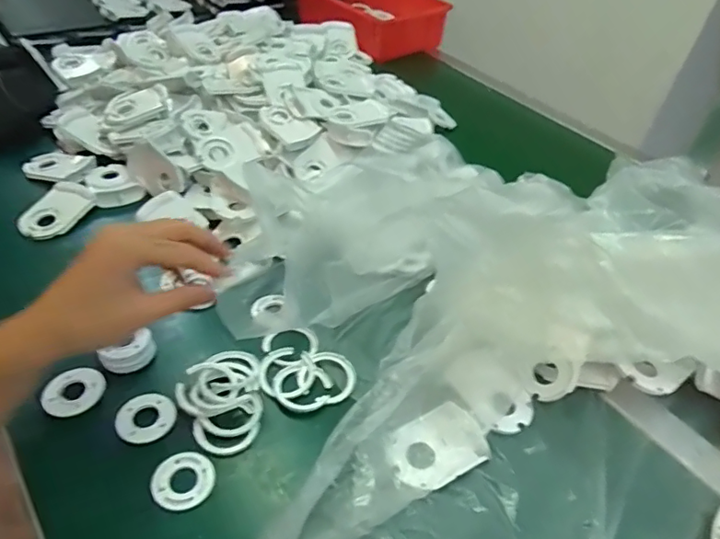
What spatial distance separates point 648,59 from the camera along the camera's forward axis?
189.1 centimetres

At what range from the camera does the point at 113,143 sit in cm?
70.0

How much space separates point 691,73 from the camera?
1161 millimetres

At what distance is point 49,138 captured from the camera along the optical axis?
2.348 ft

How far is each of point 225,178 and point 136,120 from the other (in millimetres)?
174

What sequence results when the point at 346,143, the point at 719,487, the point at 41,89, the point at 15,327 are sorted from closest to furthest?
the point at 15,327, the point at 719,487, the point at 346,143, the point at 41,89

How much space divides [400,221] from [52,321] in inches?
13.28

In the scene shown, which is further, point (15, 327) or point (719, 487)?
point (719, 487)

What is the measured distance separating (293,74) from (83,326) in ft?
1.71

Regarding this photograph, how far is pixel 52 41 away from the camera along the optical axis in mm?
931

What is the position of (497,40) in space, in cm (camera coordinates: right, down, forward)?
(46.9, -78.3, 181.6)

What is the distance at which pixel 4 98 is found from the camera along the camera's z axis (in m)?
0.73

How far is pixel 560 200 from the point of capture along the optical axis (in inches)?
23.69

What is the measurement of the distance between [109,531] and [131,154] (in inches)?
17.97

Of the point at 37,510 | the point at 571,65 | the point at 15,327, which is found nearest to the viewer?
the point at 15,327

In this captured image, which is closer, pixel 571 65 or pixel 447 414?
pixel 447 414

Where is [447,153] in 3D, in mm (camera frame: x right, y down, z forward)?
(111, -149, 682)

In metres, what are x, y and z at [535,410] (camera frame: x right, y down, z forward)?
(0.160, 0.129, 0.486)

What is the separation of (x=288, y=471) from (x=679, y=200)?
1.487ft

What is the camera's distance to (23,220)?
0.58 m

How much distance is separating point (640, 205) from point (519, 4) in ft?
4.79

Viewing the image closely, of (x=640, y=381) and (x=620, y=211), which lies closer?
(x=640, y=381)

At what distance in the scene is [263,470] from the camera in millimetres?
419
